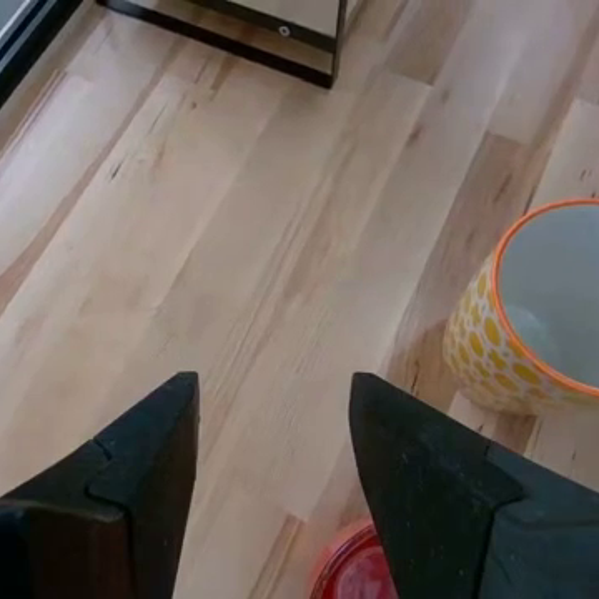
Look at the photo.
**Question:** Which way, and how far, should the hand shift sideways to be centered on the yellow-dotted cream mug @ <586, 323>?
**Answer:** Right by 17.1 centimeters

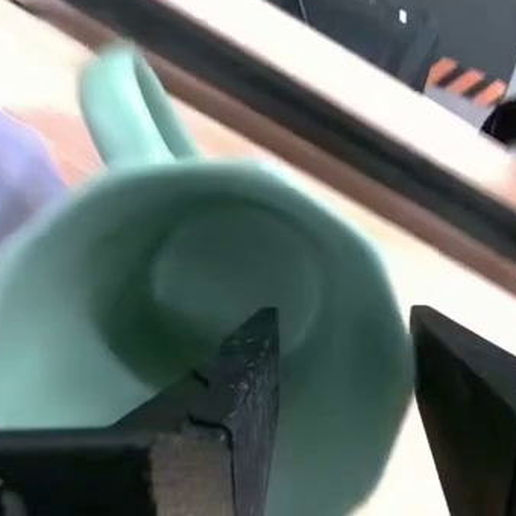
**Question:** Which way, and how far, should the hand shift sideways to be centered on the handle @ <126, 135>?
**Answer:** Left by 4.9 centimeters

